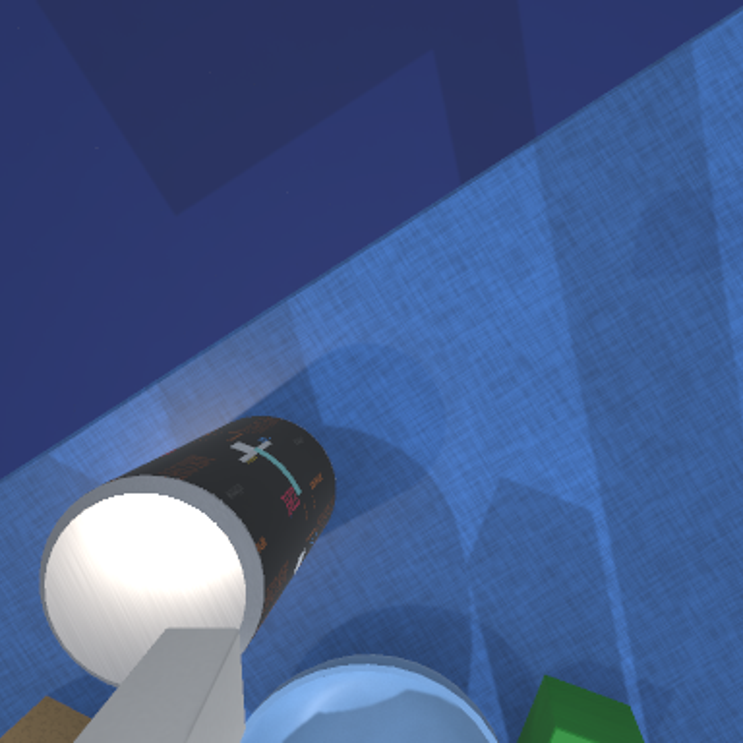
Question: My hand camera: how far up or down to the point at (x=256, y=714) from my aim?
Answer: 14.4 centimeters down in the wrist view.

Question: Report the distance the can at (x=186, y=542) lies ahead of the fingertips along the gripper's heading.
Answer: 10.7 centimeters forward.

Question: Should the end effector go left or right so it's aligned with the can at (x=186, y=542)?
Answer: Pretty sure it's left.

